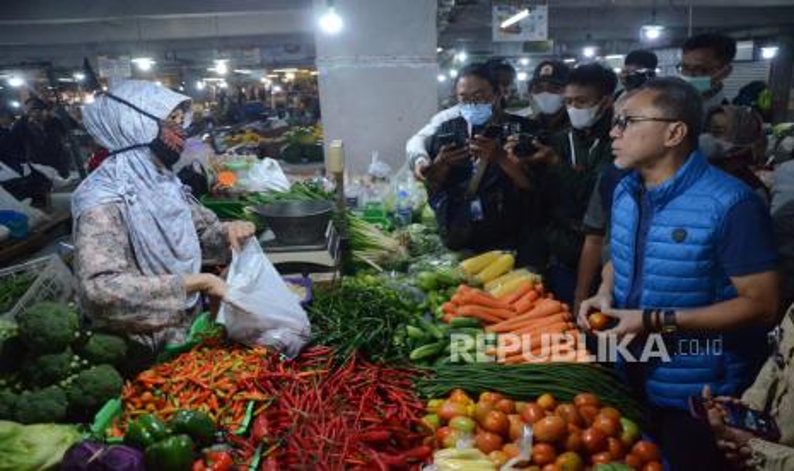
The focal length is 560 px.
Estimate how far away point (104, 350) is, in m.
2.377
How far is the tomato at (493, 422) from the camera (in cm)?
247.8
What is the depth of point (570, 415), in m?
2.496
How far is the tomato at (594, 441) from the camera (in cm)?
239.6
